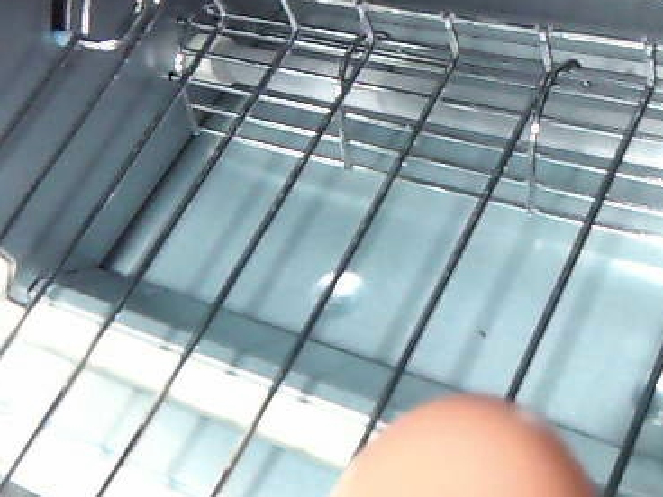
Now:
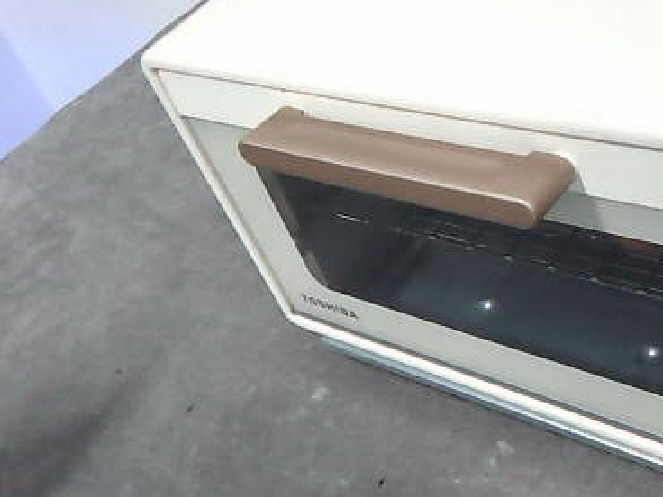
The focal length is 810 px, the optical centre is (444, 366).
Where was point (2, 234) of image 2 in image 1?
out of view
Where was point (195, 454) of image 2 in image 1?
out of view
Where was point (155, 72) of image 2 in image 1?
out of view
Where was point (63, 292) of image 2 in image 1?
out of view
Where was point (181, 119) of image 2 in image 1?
out of view
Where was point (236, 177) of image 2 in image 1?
out of view
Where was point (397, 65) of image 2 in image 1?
out of view
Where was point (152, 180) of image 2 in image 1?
out of view
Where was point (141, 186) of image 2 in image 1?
out of view
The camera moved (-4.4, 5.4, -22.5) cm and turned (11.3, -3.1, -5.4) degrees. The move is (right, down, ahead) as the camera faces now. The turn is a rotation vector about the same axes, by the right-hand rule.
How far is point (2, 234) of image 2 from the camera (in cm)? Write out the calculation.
Match in image 1: out of view, so can't triangulate
Depth by eye ≈ 69.1 cm
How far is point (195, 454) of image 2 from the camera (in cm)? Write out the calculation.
Match in image 1: out of view, so can't triangulate
Depth by eye ≈ 47.9 cm
